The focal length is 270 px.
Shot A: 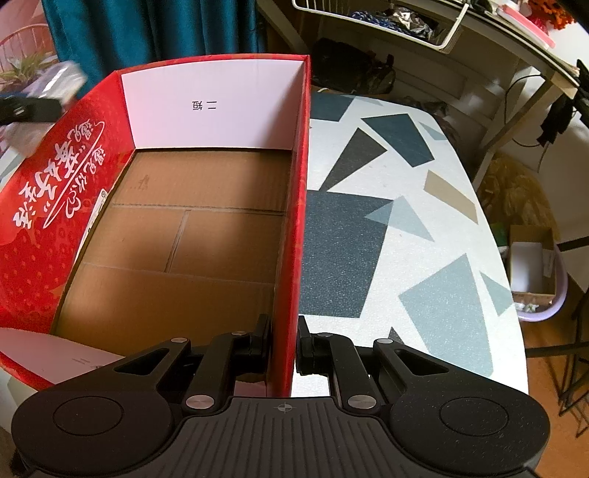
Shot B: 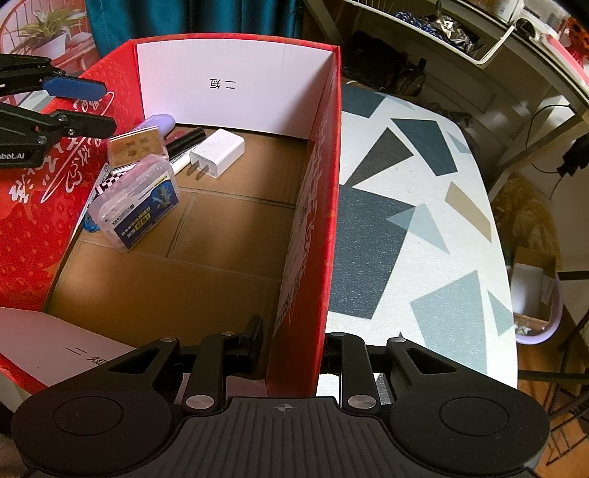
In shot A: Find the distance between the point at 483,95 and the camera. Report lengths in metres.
approx. 0.729 m

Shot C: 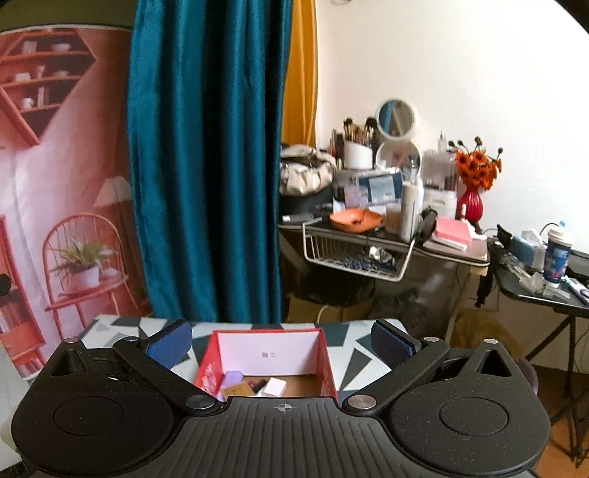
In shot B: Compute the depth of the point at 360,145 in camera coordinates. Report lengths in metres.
approx. 0.315 m

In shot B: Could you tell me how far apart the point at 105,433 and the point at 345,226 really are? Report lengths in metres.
approx. 0.241 m

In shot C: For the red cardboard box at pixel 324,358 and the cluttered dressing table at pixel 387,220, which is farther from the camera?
the cluttered dressing table

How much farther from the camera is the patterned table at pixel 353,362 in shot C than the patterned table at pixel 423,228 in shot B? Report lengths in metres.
0.356 m

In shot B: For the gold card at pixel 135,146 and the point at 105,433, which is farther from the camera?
the gold card at pixel 135,146

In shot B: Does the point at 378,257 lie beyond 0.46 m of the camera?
nope

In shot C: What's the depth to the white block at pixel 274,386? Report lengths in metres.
approx. 0.515 m

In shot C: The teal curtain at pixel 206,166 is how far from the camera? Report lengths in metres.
approx. 0.672 m

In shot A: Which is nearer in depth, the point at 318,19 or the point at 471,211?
the point at 471,211

